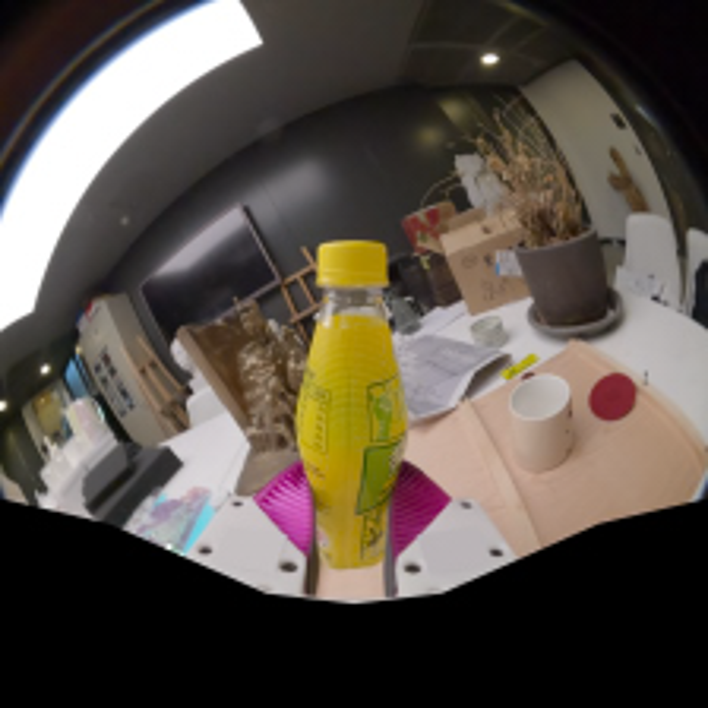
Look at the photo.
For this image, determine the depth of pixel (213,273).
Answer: Around 2.33 m.
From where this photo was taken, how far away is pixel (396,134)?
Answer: Around 2.03 m.
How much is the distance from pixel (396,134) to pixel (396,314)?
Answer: Around 2.28 m.
